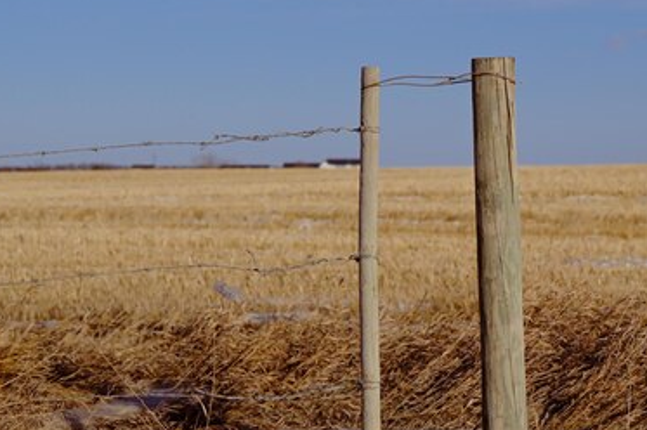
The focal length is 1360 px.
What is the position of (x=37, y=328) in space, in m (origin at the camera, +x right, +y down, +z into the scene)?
(-1.95, 0.77, 9.37)

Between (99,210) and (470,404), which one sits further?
(99,210)

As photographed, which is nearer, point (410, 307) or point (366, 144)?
point (366, 144)

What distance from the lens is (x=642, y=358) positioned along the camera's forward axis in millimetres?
7191

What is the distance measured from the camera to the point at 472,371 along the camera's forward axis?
291 inches

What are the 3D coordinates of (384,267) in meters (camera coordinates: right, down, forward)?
(0.80, 0.70, 17.97)

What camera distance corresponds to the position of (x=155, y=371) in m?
8.45

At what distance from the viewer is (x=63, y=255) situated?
70.5ft

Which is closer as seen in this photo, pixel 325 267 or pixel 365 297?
pixel 365 297

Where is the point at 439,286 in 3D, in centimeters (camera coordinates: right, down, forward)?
(131, 81, 1533)

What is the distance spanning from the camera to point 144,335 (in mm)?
9537

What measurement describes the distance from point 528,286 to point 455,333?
4.38ft

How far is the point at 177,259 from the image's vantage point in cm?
2067

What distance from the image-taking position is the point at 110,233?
86.2ft

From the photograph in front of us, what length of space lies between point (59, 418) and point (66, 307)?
6.91 m

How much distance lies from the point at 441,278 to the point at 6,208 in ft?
75.9

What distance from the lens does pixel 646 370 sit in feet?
23.3

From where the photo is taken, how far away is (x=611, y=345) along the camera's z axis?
24.0 ft

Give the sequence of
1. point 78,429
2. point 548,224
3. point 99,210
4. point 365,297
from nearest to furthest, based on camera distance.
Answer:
1. point 365,297
2. point 78,429
3. point 548,224
4. point 99,210

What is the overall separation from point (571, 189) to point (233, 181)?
855 inches

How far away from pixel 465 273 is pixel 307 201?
20.8 meters

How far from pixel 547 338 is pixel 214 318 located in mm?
2234

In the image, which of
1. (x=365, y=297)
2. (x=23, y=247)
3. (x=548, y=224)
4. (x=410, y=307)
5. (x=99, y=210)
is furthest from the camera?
(x=99, y=210)
